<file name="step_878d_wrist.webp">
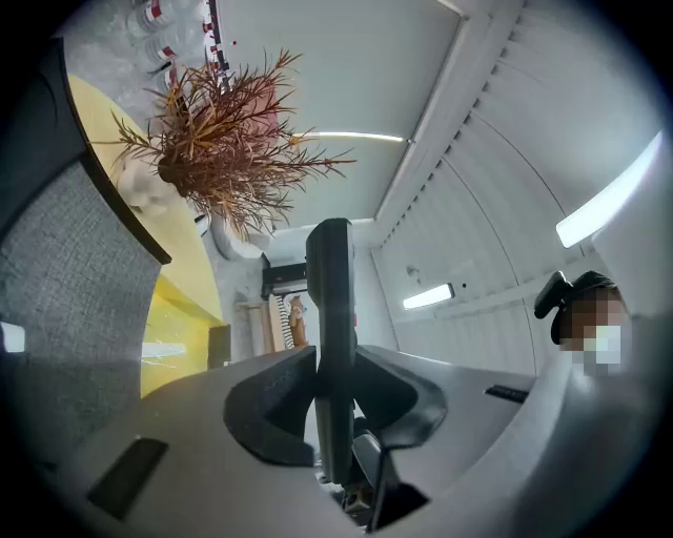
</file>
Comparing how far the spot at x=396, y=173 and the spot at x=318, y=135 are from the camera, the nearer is the spot at x=318, y=135.
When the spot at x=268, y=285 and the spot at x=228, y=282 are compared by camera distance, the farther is the spot at x=268, y=285.
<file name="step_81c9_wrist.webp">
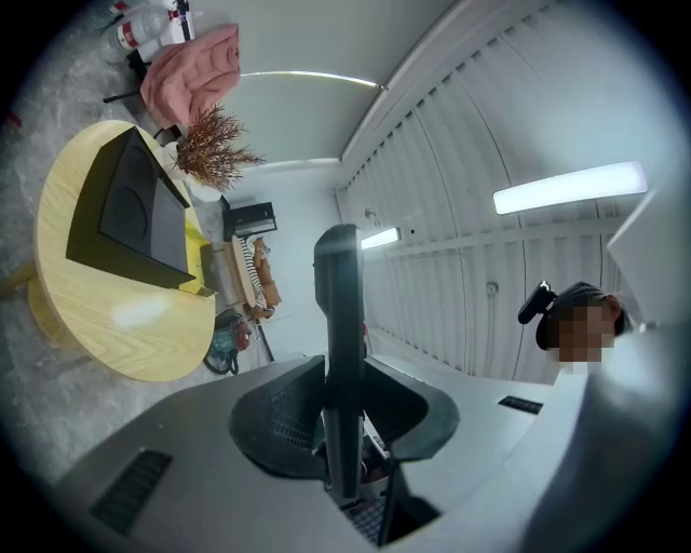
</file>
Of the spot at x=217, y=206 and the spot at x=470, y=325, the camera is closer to the spot at x=470, y=325.
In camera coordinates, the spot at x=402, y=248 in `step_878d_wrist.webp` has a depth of 10.4 ft.
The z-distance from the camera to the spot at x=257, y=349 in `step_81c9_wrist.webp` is 9.6 ft.
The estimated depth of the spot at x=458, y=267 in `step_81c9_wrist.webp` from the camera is 5.8 ft.
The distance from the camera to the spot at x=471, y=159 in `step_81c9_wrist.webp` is 3.9 ft.
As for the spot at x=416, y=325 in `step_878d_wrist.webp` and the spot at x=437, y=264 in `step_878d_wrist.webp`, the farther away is the spot at x=416, y=325 in `step_878d_wrist.webp`.
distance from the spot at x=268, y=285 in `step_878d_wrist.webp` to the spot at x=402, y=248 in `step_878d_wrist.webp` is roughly 9.3 ft
